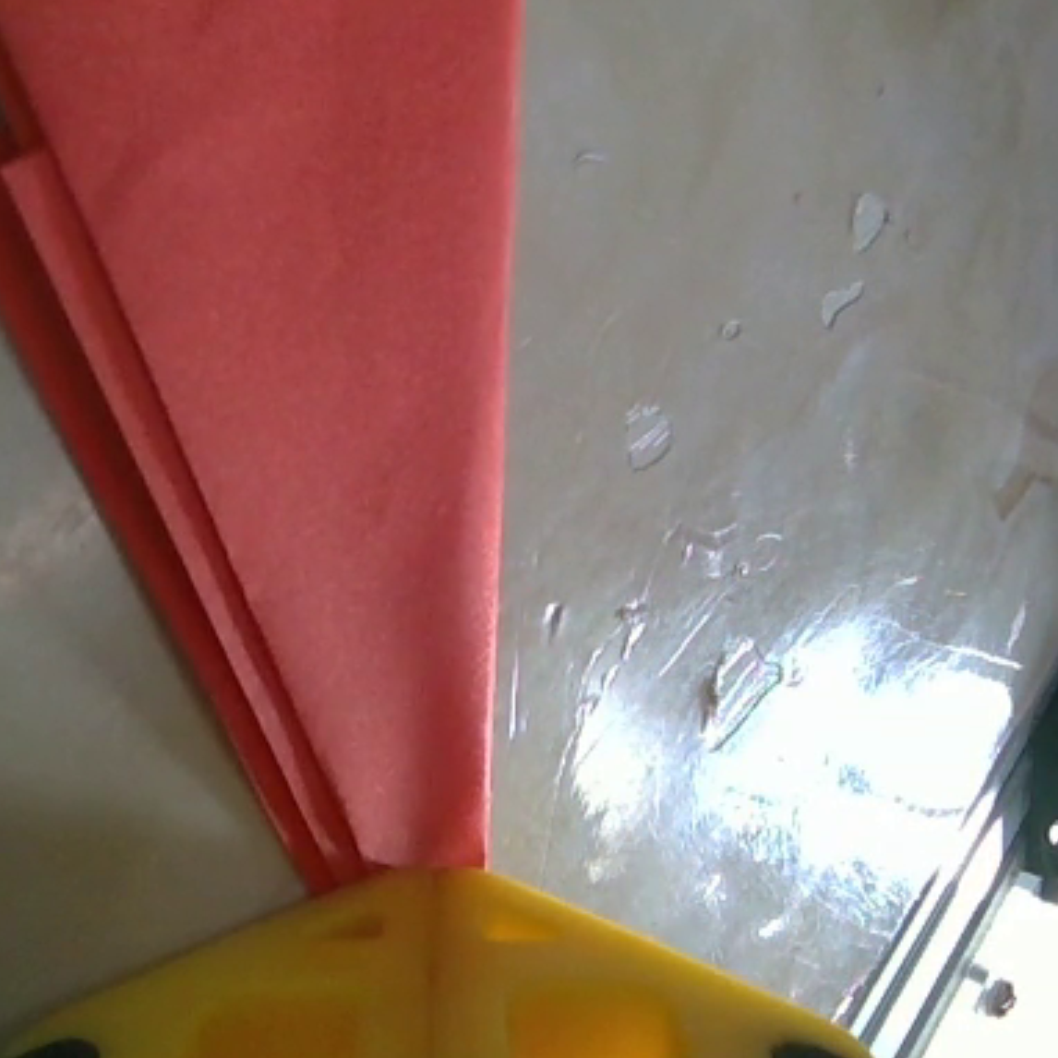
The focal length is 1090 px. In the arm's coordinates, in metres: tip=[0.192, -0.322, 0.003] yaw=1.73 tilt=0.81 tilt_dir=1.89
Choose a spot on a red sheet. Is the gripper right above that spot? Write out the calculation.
Red sheet: at (250, 56)
Going straight down, the gripper lands at: (418, 920)
Error right in the image ≈ -0.016 m
Error up in the image ≈ 0.068 m
Image right, in the arm's axes = (cos(yaw), sin(yaw)) = (cos(1.73), sin(1.73)) = (-0.159, 0.987)
Image up, in the arm's axes = (-sin(yaw), cos(yaw)) = (-0.987, -0.159)
Move = error right · image right + error up · image up = -0.016 · (-0.159, 0.987) + 0.068 · (-0.987, -0.159) = (-0.065, -0.027) m
New position = tip + move = (0.192, -0.322) + (-0.065, -0.027) = (0.127, -0.349) m
Distance to move = √((-0.065)² + (-0.027)²) = 0.070 m
Lined up (within 0.02 m)? 0.070 ≥ 0.02, so no
